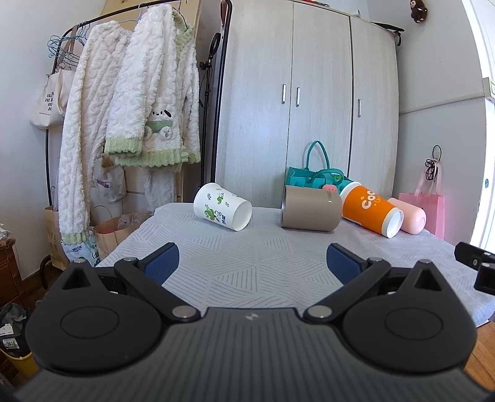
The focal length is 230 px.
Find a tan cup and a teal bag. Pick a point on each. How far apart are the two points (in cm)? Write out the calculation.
Tan cup: pixel (306, 208), depth ≈ 38.3 cm
Teal bag: pixel (299, 177), depth ≈ 94.3 cm
Offset across the image ≈ 14.0 cm
Depth offset = 94.3 − 38.3 = 56.0 cm
Straight-line distance = √(offset across the image² + depth offset²) = √(14.0² + 56.0²) = 57.7 cm
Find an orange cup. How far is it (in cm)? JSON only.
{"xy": [365, 208], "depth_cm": 42.4}
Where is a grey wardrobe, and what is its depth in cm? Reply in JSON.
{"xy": [308, 73], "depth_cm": 105.4}
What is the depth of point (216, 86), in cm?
108.9
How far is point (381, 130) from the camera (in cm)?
115.1
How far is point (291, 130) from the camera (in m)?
1.10
